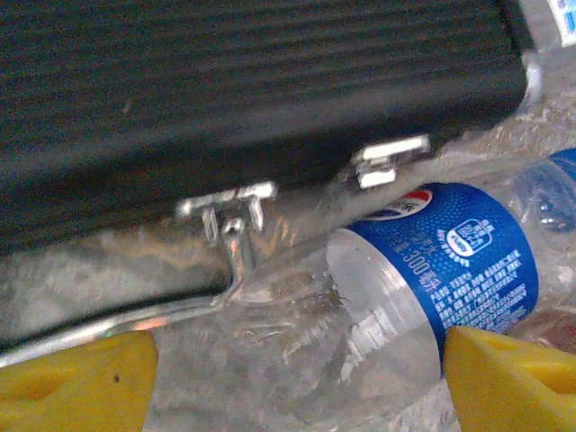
Estimate depth: the surface at (124, 156). (Unit: m)
=> 0.080 m.
How far away from the viewer does the blue-label bottle at (441, 270) sit? (Unit: m)
=> 0.094 m.
Compare the depth of the surface at (318, 224) and the box at (252, 81). Which is farther?
=> The surface at (318, 224).
Kindly provide the distance between the surface at (318, 224) and the surface at (220, 86). (Unit: m)
=> 0.079 m.
Depth of the surface at (97, 184) from the viewer? (Unit: m)
=> 0.083 m.
Depth to the surface at (379, 254), please. (Unit: m)
=> 0.096 m.
From this vantage point, how far off is the surface at (381, 57)? (Unit: m)
=> 0.093 m.
Now find how far the blue-label bottle at (441, 270) is from the box at (252, 81). (Unit: m)
=> 0.069 m.
